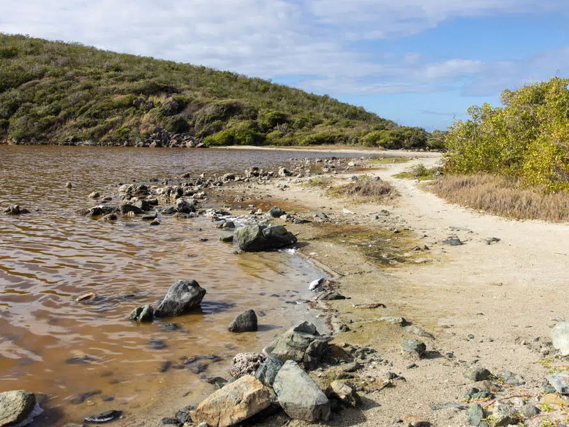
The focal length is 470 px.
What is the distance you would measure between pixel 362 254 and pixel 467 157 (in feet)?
41.4

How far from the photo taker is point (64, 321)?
7157 millimetres

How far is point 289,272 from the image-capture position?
32.8ft

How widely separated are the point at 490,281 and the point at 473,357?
325 centimetres

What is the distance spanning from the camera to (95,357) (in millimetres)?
6055

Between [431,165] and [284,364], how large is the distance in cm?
2654

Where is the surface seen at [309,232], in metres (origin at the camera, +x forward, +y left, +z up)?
(13.35, -0.69, -0.52)

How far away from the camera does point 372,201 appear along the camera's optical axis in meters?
17.7

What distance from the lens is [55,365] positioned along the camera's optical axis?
19.2 feet

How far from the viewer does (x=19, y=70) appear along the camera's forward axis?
6893 centimetres

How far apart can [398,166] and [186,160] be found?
17.6 metres

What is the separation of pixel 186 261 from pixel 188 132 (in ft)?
179

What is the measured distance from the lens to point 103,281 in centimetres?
907

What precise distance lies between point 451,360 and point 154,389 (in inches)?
134

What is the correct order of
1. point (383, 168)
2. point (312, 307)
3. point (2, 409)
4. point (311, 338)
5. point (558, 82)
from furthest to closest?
point (383, 168) → point (558, 82) → point (312, 307) → point (311, 338) → point (2, 409)

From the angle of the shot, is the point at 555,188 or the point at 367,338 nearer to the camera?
the point at 367,338

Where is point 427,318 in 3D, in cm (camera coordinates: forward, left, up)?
(696, -211, -155)

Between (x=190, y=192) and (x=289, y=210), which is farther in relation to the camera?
(x=190, y=192)

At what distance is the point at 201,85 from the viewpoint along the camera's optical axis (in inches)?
3117

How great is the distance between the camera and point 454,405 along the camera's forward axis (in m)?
4.44

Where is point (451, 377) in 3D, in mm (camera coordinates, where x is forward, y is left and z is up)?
(5068, -1792, -1755)

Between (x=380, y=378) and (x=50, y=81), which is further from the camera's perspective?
(x=50, y=81)

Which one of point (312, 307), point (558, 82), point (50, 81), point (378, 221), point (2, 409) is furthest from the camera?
point (50, 81)
